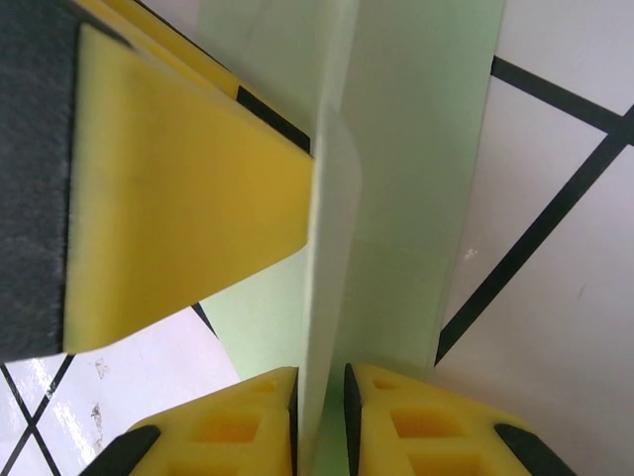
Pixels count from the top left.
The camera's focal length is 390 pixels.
- Find out if the paper near [416, 149] is farther than 6 centimetres from the camera
- Yep
- What's the distance to pixel [521, 264] from the camera position?
- Approximately 8.3 centimetres
- Do you think pixel [574, 421] or pixel [319, 302] is closer to the camera?
- Pixel [574, 421]
- Please determine how far apart pixel [233, 77] and the paper near [416, 149] are.
- Approximately 4.8 centimetres
